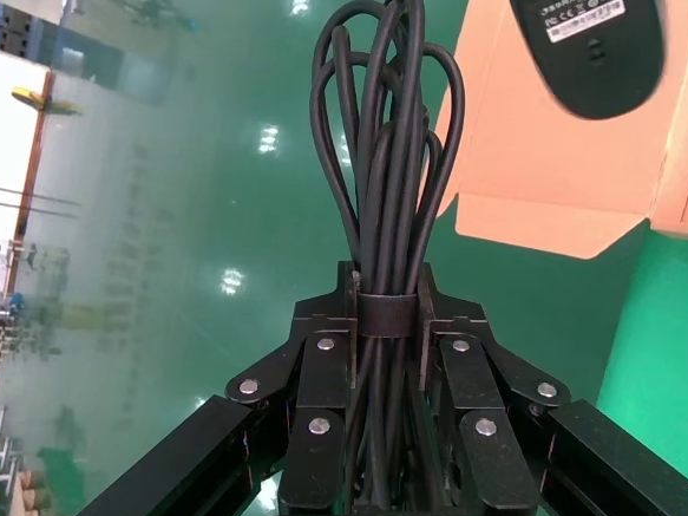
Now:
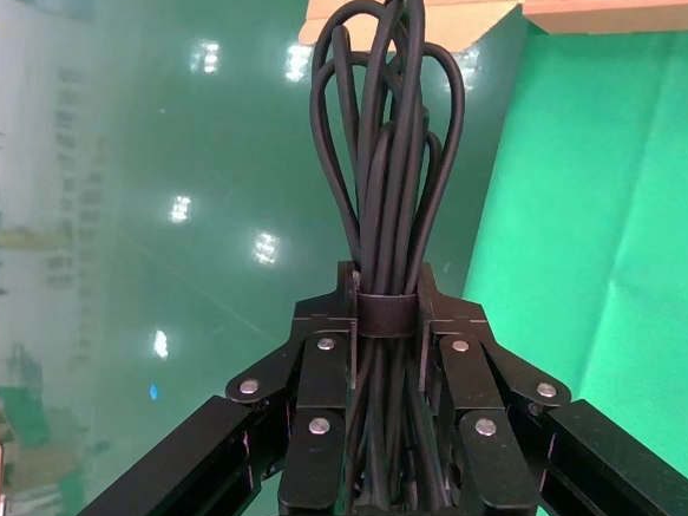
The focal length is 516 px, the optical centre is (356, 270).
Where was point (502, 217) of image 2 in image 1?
[618, 409]
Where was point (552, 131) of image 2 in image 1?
[676, 333]
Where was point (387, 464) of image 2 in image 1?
moved
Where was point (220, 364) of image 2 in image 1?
hidden
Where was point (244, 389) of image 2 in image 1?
on the gripper
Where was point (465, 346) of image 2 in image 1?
on the gripper
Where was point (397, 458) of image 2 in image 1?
moved
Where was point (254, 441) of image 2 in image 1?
on the gripper
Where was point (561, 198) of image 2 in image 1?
[686, 403]
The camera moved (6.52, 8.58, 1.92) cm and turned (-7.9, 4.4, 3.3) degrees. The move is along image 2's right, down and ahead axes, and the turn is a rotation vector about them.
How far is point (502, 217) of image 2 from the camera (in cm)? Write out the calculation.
In image 1: (618, 409)
Lens distortion: small
With the camera's turn undone = (618, 409) rotated by (7.9, -4.4, -3.3) degrees = (569, 318)
Disparity in y = 318 - 217 = 101 px
Pixels from centre = 318 - 270 = 48 px
Depth = (focal length × move down - pixels from centre × move ahead) / disparity = (516 × 8.58 - 48 × 1.92) / 101 = (4427.28 - 92.16) / 101 = 4335.12 / 101 = 42.9 cm
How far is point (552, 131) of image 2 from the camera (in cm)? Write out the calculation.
In image 1: (676, 333)
Lens distortion: small
With the camera's turn undone = (676, 333) rotated by (7.9, -4.4, -3.3) degrees = (623, 244)
Disparity in y = 244 - 131 = 113 px
Pixels from centre = 244 - 270 = -26 px
Depth = (focal length × move down - pixels from centre × move ahead) / disparity = (516 × 8.58 - (-26) × 1.92) / 113 = (4427.28 - (-49.92)) / 113 = 4477.2 / 113 = 39.6 cm
